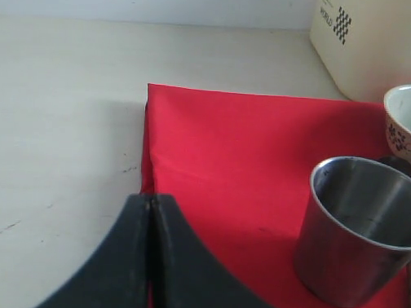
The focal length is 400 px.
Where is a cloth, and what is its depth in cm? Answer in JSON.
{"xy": [232, 142], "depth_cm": 40.4}
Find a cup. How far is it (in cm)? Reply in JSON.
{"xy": [354, 233], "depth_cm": 23.1}
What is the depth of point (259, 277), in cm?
29.3
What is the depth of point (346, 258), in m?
0.24
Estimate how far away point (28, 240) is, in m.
0.31
